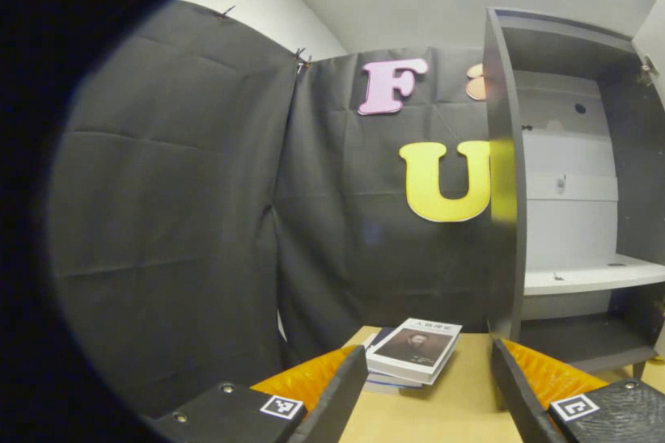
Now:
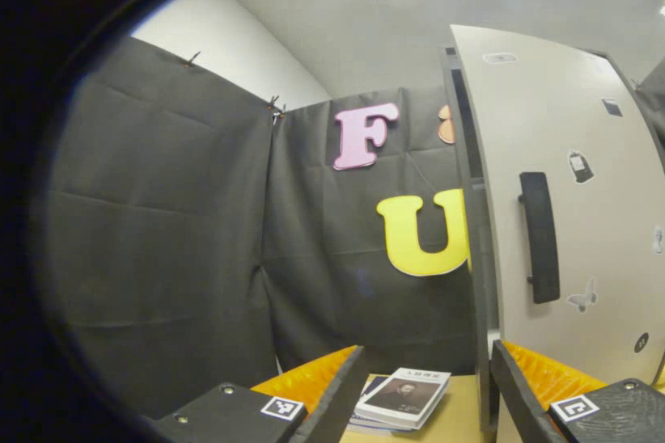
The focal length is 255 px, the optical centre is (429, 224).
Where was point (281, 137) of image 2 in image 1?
[305, 84]
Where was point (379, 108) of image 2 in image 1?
[408, 62]
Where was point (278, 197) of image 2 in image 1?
[297, 139]
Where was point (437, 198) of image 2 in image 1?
[460, 147]
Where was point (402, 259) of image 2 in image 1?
[421, 204]
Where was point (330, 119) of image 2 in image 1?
[357, 69]
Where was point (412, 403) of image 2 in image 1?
[425, 355]
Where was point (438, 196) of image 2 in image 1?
[462, 146]
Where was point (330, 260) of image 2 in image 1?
[346, 202]
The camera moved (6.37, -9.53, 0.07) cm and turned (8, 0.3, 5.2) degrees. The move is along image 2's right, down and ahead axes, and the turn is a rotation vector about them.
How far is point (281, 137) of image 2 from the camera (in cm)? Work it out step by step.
Match in image 1: (305, 84)
Lens distortion: too large to triangulate
Estimated depth ≈ 107.5 cm
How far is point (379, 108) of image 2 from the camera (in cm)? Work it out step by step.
Match in image 1: (408, 62)
Lens distortion: too large to triangulate
Estimated depth ≈ 112.3 cm
